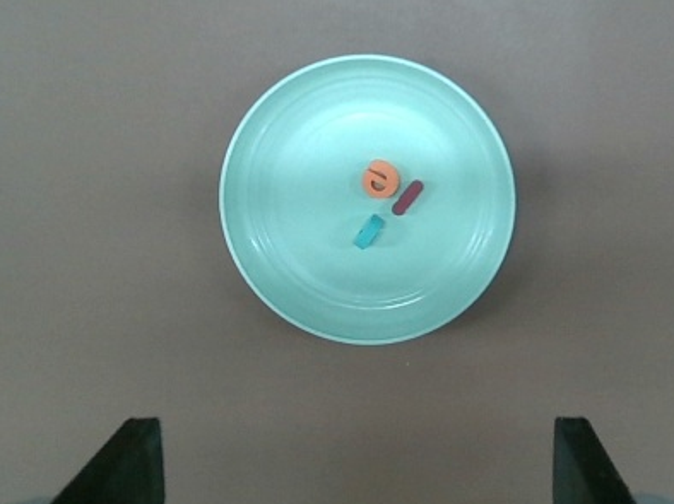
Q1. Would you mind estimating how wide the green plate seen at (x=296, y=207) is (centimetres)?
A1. 19.7 centimeters.

